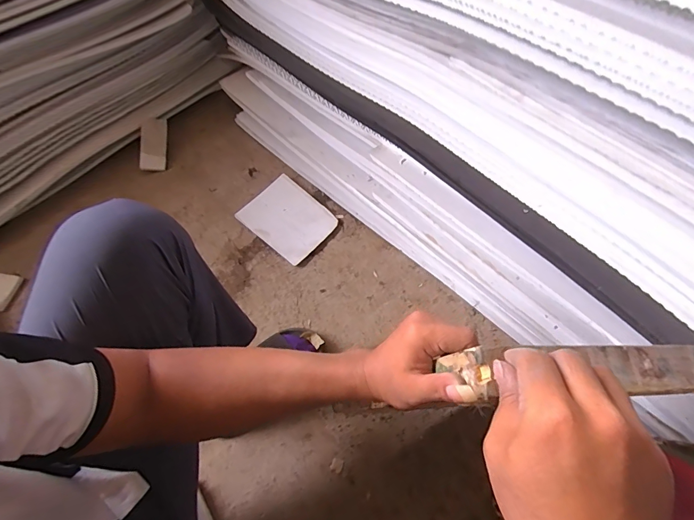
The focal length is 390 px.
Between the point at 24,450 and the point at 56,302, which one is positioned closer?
the point at 24,450

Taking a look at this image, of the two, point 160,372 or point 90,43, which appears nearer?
point 160,372

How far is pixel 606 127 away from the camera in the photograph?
49.6 centimetres

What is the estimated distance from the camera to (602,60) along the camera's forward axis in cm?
42.7

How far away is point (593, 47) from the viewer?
0.43 meters

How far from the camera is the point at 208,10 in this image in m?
1.09

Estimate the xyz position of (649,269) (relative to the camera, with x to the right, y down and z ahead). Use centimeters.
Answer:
(43.9, 1.4, 55.9)

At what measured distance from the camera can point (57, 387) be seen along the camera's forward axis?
0.932ft

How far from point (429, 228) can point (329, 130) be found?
35.8 centimetres

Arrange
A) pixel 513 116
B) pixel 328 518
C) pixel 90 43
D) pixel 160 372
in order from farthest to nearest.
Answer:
pixel 90 43, pixel 328 518, pixel 513 116, pixel 160 372

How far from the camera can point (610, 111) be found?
48.3 cm

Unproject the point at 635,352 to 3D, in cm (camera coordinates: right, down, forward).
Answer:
(24.0, 7.7, 32.0)

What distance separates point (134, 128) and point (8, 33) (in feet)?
0.98

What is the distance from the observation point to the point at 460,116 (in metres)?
0.67

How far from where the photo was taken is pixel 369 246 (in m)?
0.96

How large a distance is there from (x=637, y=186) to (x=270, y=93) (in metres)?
0.87

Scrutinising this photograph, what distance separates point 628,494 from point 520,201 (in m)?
0.53

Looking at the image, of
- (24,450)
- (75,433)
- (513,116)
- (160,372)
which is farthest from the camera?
(513,116)

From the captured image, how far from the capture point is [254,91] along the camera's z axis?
107.7 cm

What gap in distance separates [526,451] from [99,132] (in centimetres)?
120.8

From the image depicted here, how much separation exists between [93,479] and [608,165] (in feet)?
2.34

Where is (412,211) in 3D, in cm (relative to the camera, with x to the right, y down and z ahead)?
(14.9, -11.1, 87.5)

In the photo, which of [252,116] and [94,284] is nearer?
[94,284]
